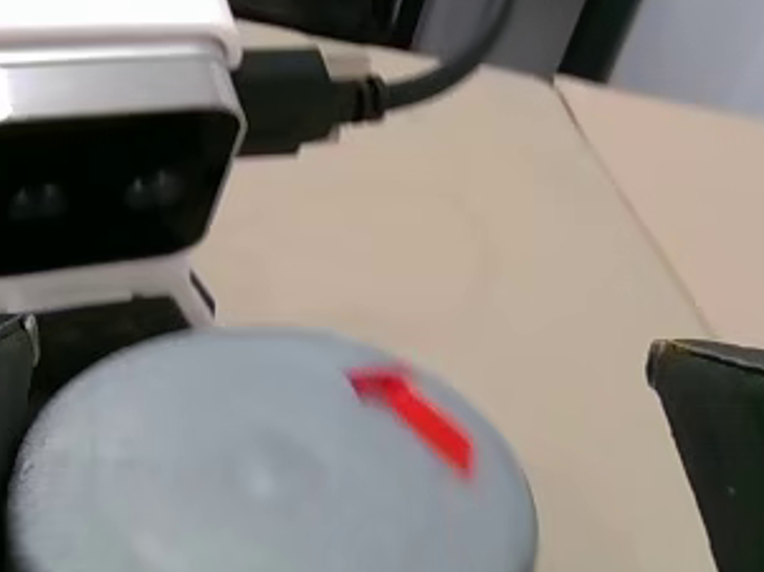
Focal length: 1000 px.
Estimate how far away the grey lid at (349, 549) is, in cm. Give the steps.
Real span ≈ 4.6 cm
Endpoints: (13, 549), (535, 549)
Span in the image = 535 - 13 = 522 px
Depth = focal length · real span / span in the image = 1000 · 4.6 / 522 = 8.8 cm
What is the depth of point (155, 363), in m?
0.10
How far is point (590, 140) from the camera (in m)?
0.62
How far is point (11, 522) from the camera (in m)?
0.09
